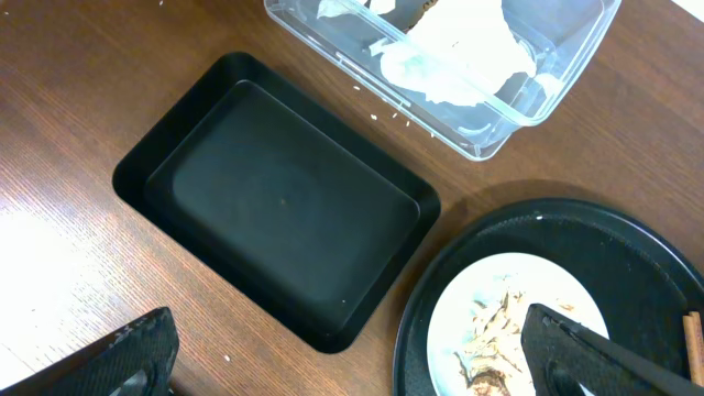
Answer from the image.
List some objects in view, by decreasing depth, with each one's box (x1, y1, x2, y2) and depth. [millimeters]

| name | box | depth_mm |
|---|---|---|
| white crumpled tissue | [381, 0, 537, 106] | 416 |
| clear plastic container | [264, 0, 620, 161] | 413 |
| black round tray | [393, 199, 704, 396] | 389 |
| black rectangular tray | [113, 53, 440, 353] | 374 |
| white round plate | [427, 253, 608, 396] | 368 |
| white object | [535, 74, 564, 97] | 359 |

